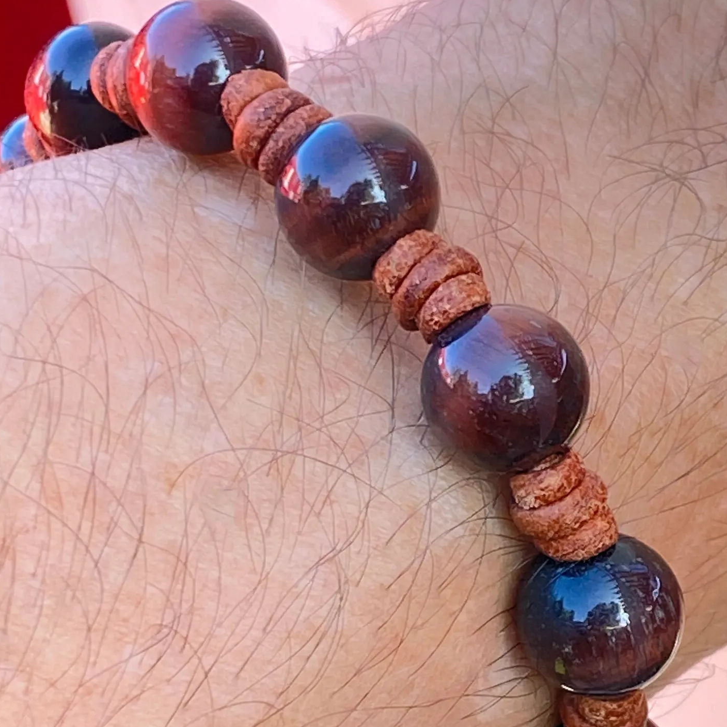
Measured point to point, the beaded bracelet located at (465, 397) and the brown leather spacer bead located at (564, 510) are 1.2 centimeters apart.
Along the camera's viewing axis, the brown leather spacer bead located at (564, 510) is 16.3 centimeters out.
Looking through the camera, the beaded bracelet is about 15.9 centimeters away.
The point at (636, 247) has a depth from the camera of 17.7 centimeters.
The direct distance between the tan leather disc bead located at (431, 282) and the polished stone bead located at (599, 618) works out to 2.7 centimeters.
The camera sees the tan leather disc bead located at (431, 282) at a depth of 16.1 centimeters.
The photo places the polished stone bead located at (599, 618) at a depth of 16.0 centimeters.
